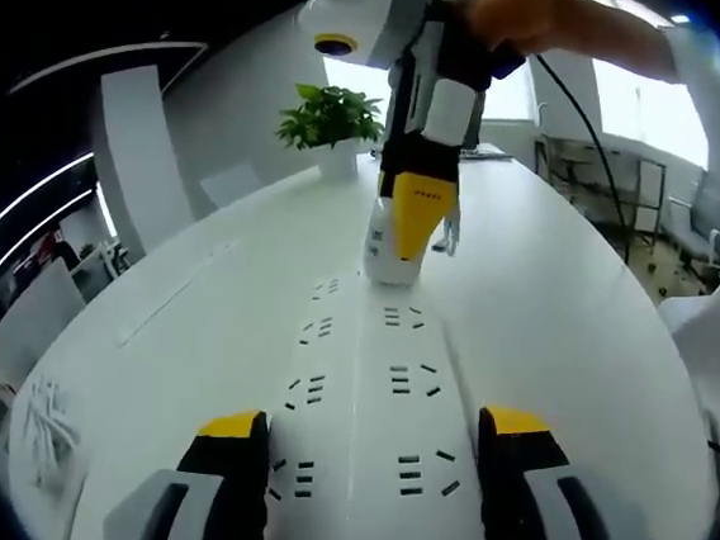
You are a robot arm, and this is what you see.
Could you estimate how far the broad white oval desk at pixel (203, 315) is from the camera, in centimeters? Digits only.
27.0
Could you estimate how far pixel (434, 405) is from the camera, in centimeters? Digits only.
9.9
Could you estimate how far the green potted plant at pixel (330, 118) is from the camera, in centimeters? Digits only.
75.7
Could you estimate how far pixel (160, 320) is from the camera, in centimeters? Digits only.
28.4
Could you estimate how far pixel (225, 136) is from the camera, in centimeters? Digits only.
244.9
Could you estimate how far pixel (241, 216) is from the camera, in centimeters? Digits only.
72.2
